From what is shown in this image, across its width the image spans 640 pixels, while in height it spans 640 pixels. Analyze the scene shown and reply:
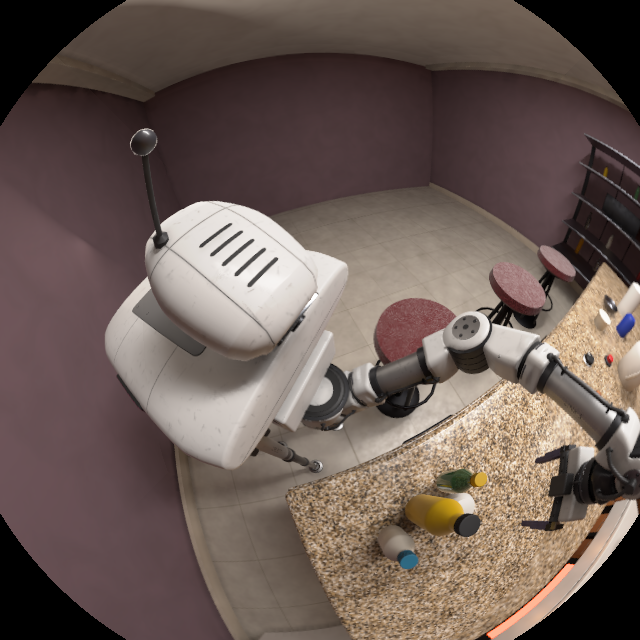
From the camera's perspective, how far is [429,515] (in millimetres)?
272

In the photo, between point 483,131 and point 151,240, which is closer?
point 151,240

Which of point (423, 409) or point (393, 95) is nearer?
point (423, 409)

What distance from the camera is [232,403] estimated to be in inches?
9.45

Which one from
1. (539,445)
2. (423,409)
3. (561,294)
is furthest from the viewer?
(561,294)

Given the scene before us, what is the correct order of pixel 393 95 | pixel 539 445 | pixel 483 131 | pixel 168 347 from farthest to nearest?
pixel 393 95 > pixel 483 131 > pixel 539 445 > pixel 168 347

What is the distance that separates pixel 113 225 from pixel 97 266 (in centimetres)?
52.3

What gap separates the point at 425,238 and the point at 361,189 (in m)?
2.09

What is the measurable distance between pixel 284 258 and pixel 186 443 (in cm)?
26.0

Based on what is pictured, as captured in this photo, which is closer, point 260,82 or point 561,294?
point 561,294

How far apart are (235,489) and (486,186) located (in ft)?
18.23

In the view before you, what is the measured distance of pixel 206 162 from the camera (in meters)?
2.77

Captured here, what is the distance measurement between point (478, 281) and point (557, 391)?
2614mm

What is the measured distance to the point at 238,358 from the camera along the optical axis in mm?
217

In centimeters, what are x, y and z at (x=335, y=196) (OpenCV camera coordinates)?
(31.1, -247.8, 405.2)

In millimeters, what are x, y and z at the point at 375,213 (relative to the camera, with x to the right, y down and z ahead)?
(945, -1813, 3465)

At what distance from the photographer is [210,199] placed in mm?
3267

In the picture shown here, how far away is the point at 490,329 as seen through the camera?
290mm

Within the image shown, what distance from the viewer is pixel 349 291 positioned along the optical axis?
231.0cm

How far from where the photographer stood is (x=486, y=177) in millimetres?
2791

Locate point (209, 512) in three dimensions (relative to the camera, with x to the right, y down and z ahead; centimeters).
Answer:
(-81.0, 141.0, 107.9)

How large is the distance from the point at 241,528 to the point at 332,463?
83.7 cm

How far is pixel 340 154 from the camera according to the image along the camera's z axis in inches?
134.40
